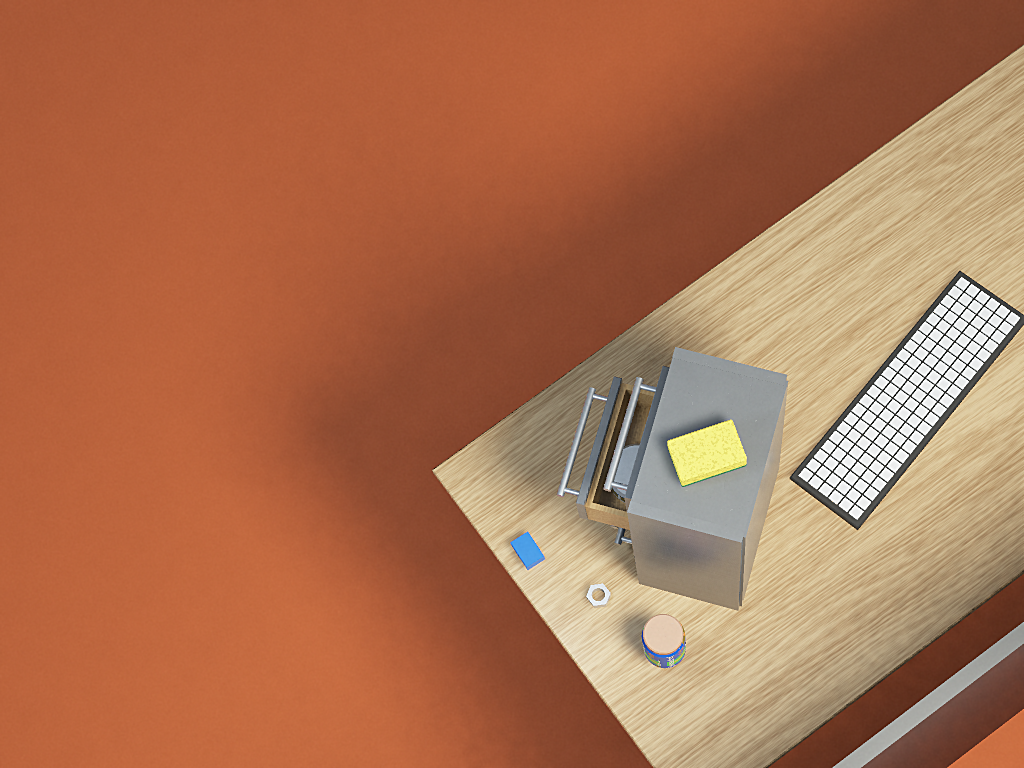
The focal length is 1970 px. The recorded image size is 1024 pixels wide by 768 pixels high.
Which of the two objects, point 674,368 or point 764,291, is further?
point 764,291

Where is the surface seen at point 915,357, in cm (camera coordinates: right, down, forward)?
(62.7, -4.1, 306.0)

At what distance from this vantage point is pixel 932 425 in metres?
3.019

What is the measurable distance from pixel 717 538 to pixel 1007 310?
0.756 metres

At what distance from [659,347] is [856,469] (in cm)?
36.6

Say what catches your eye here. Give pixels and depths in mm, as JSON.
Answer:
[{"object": "sponge", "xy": [707, 453], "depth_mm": 2592}, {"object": "keyboard", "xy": [908, 400], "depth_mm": 3036}]

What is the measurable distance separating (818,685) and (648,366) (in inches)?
22.22

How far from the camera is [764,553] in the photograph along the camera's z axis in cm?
299.8

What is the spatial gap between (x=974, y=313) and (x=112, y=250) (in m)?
1.952

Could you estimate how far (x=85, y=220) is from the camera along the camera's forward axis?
4.242 metres

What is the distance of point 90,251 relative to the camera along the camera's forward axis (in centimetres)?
421.7

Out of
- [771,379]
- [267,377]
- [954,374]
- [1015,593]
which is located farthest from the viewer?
[267,377]

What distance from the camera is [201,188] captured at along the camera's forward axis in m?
4.239

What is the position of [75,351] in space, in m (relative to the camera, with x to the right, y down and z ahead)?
(-0.918, -0.068, 4.144)

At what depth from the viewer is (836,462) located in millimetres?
3015

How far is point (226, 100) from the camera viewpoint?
4.303 metres

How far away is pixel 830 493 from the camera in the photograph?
300.4 centimetres

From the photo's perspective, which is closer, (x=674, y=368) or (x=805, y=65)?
(x=674, y=368)
